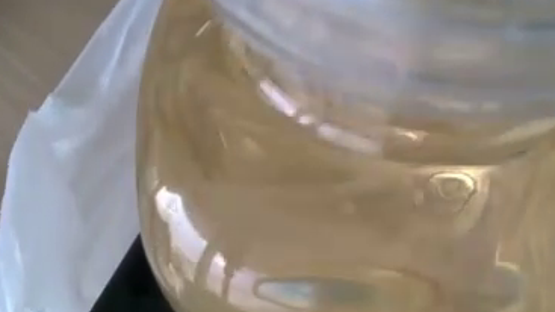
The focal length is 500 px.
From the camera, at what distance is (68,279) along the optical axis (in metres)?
0.257

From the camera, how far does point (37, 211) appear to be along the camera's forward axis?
263 mm

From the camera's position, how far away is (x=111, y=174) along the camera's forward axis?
337 millimetres

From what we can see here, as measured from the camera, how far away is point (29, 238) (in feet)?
0.829

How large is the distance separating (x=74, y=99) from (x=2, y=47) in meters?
0.287

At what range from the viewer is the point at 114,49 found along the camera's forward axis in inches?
12.04

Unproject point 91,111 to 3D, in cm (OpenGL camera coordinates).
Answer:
(-11.4, 2.8, -31.1)

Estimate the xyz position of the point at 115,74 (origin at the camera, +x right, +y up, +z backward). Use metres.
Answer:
(-0.098, 0.049, -0.307)

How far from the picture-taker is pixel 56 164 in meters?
0.285

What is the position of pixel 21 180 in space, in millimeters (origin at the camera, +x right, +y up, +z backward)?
(-135, -13, -269)

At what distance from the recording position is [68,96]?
0.307 m

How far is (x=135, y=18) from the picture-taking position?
0.993 ft

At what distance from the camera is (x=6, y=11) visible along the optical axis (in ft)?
1.828
